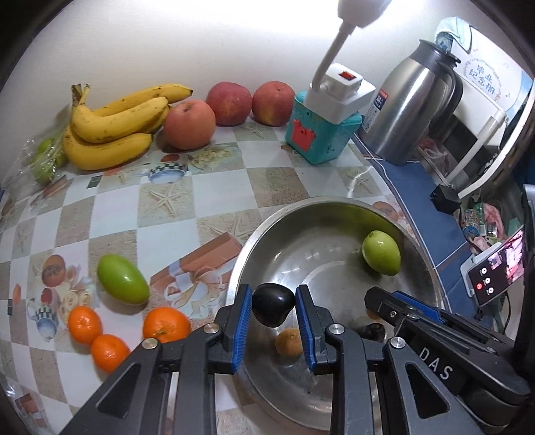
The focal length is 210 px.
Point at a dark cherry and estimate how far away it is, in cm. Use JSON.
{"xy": [272, 307], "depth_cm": 11.7}
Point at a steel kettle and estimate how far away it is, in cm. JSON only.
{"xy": [411, 103], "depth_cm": 24.0}
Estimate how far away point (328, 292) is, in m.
0.190
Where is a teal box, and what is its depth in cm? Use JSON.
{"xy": [323, 134], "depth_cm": 22.7}
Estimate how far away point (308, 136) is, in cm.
24.4
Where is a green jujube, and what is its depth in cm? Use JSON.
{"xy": [122, 284], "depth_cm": 12.8}
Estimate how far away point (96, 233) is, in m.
0.165
